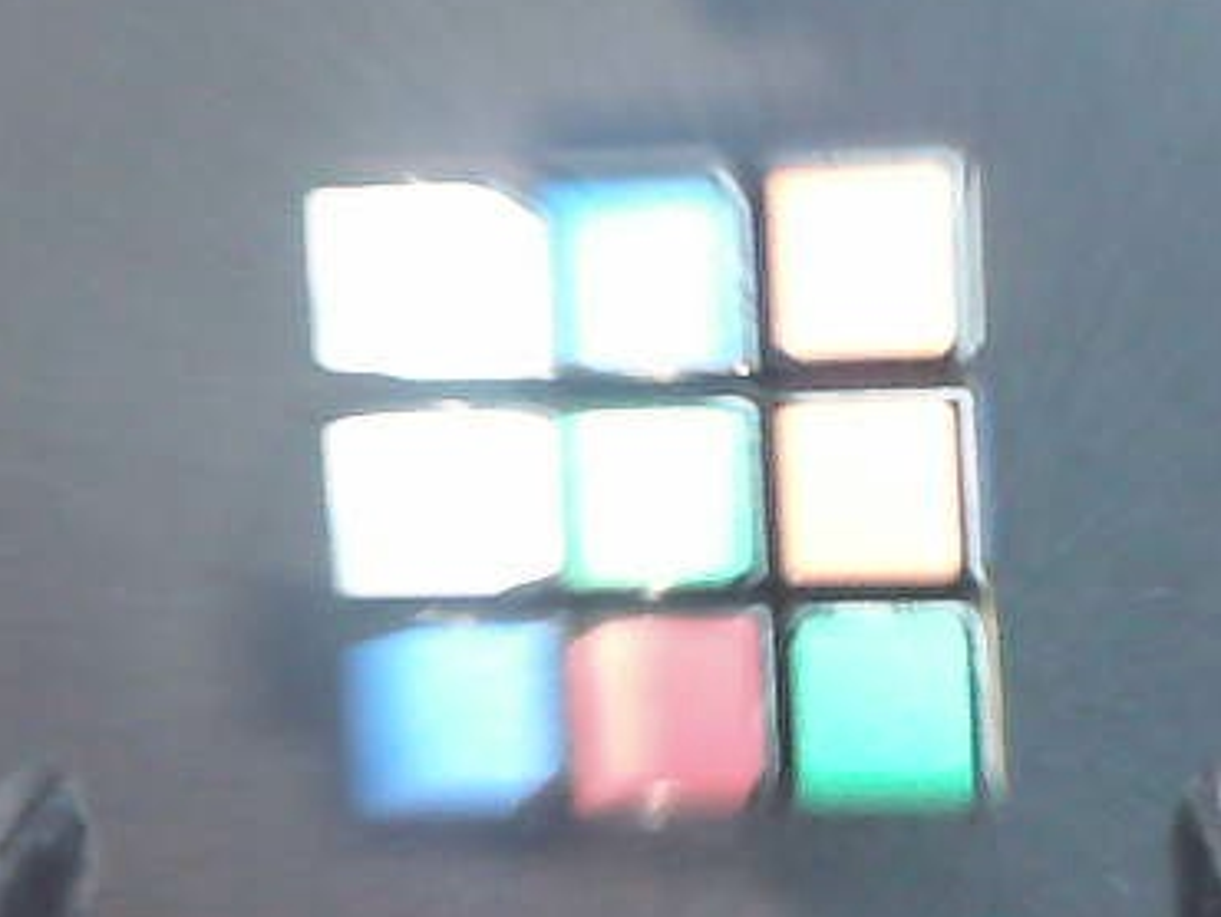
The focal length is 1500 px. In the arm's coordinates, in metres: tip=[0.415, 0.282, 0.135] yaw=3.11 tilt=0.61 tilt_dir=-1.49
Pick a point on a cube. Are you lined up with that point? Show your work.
Cube: pixel (655, 486)
Going straight down, the gripper lands at: (721, 670)
Offset right in the image ≈ -0.007 m
Offset up in the image ≈ 0.017 m
Image right, in the arm's axes = (cos(yaw), sin(yaw)) = (cos(3.11), sin(3.11)) = (-1.000, 0.032)
Image up, in the arm's axes = (-sin(yaw), cos(yaw)) = (-0.032, -1.000)
Move = offset right * image right + offset up * image up = -0.007 * (-1.000, 0.032) + 0.017 * (-0.032, -1.000) = (0.006, -0.017) m
New position = tip + move = (0.415, 0.282) + (0.006, -0.017) = (0.421, 0.265) m
Length of the move = sqrt(0.006^2 + (-0.017)^2) = 0.018 m
Lined up (within 0.02 m)? 0.018 < 0.02, so yes
